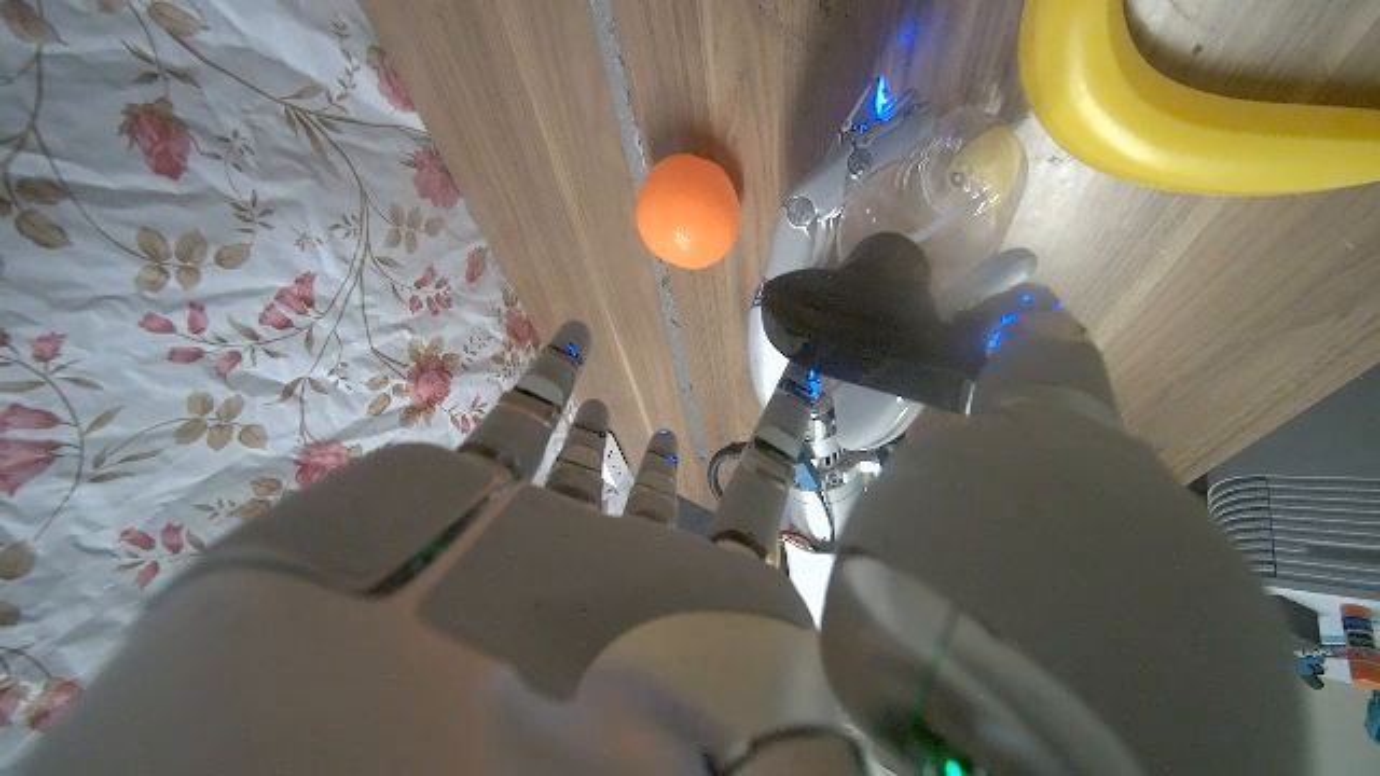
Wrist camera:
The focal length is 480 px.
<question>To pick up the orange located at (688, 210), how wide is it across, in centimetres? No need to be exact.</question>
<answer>7 cm</answer>
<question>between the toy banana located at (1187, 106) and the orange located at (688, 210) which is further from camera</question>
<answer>the orange</answer>
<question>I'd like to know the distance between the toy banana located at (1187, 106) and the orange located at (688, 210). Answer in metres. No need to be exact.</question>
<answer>0.25 m</answer>
